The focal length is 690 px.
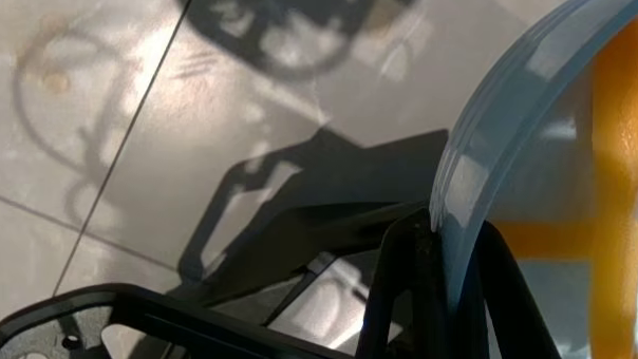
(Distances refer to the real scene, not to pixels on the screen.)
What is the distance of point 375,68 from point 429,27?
68 mm

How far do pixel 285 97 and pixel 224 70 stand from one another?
0.067 m

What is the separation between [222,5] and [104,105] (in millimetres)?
156

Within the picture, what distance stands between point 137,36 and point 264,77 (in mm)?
126

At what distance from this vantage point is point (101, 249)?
31.24 inches

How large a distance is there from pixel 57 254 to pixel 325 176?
12.19 inches

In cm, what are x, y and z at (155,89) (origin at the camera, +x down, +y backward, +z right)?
(-8.8, -73.0, -16.3)

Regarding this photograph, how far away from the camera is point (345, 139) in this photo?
0.769 m

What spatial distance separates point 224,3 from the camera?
0.705 meters

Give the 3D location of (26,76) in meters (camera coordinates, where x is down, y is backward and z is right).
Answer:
(-0.097, -0.715, -0.281)

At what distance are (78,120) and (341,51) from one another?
0.275 metres

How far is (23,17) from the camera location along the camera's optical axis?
0.694 meters

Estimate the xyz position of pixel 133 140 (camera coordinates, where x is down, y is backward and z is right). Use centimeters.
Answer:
(-3.8, -75.0, -19.1)

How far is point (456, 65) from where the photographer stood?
74.9 centimetres

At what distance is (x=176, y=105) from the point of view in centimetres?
73.8

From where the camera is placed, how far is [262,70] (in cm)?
73.3

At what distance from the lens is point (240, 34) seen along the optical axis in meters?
0.717

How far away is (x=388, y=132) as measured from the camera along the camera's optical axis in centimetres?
77.0
